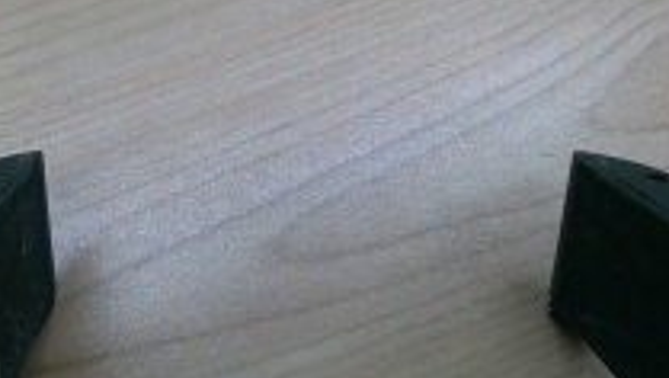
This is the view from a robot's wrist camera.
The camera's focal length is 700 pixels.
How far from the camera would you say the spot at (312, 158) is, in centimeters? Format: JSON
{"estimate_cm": 11.6}

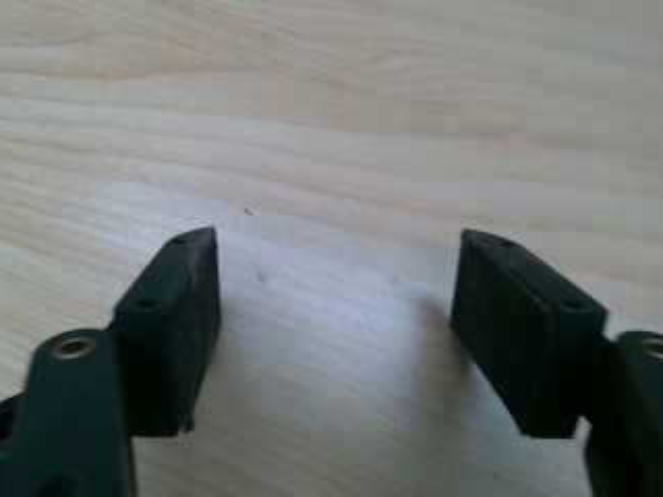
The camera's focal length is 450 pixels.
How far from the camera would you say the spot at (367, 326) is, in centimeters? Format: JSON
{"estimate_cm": 10.9}

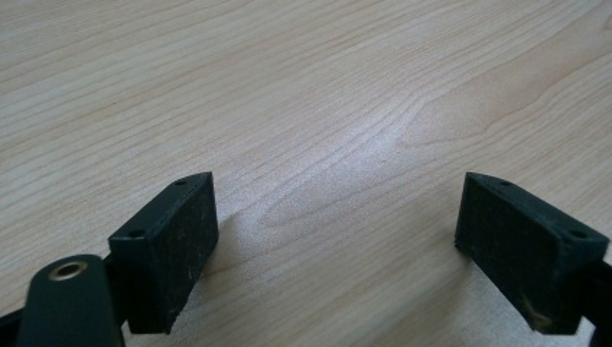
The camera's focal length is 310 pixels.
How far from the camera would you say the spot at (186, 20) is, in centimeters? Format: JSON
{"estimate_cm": 15.4}

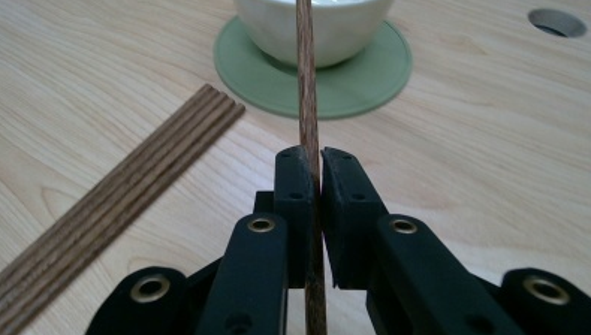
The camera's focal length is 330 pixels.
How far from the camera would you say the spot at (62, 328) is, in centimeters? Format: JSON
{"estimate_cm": 14.5}

